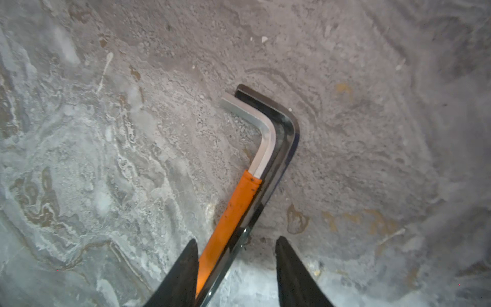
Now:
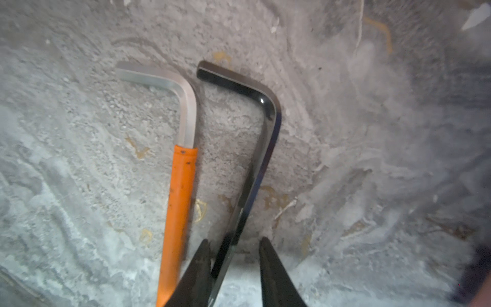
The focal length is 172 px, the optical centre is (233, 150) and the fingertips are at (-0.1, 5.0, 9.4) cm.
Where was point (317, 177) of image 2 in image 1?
[432, 209]
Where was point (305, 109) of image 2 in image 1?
[425, 142]
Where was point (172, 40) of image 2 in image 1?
[299, 71]
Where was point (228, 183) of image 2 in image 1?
[333, 201]
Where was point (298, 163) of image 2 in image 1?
[411, 192]
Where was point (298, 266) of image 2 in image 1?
[400, 299]
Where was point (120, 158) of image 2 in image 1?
[234, 165]
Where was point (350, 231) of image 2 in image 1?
[466, 272]
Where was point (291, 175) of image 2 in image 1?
[402, 204]
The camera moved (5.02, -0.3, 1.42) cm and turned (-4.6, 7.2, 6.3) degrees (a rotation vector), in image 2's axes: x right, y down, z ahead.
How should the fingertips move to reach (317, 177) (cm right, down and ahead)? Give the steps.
Same point in image 1: (432, 209)
Lens distortion: small
Without the rotation = (432, 209) rotated by (4.6, -7.2, -6.3) degrees = (389, 170)
Shift in x = 389 - 317 = 72 px
Pixels from centre = 389 - 233 = 156 px
Depth = (focal length * move right - pixels from centre * move ahead) / shift = (172 * 5.02 - 156 * 1.42) / 72 = (863.44 - 221.52) / 72 = 641.92 / 72 = 8.9 cm
Right of the camera = (x - centre x) * depth / focal length = (317 - 233) * 8.9 / 172 = 4.3 cm
Down from the camera = (y - centre y) * depth / focal length = (177 - 150) * 8.9 / 172 = 1.4 cm
Offset = (right, down, depth) - fingertips = (4.3, 1.4, 8.9) - (-0.1, 5.0, 9.4) = (4.4, -3.6, -0.5) cm
Between the fingers? no
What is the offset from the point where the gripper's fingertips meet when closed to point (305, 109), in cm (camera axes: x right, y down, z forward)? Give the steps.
Same point in image 1: (425, 142)
Lens distortion: small
Without the rotation = (425, 142) rotated by (4.6, -7.2, -6.3) degrees = (382, 112)
Shift in x = 382 - 305 = 77 px
Pixels from centre = 382 - 233 = 149 px
Depth = (focal length * move right - pixels from centre * move ahead) / shift = (172 * 5.02 - 149 * 1.42) / 77 = (863.44 - 211.58) / 77 = 651.86 / 77 = 8.5 cm
Right of the camera = (x - centre x) * depth / focal length = (305 - 233) * 8.5 / 172 = 3.6 cm
Down from the camera = (y - centre y) * depth / focal length = (109 - 150) * 8.5 / 172 = -2.0 cm
Offset = (right, down, depth) - fingertips = (3.6, -2.0, 8.5) - (-0.1, 5.0, 9.4) = (3.7, -7.0, -0.9) cm
Between the fingers? no
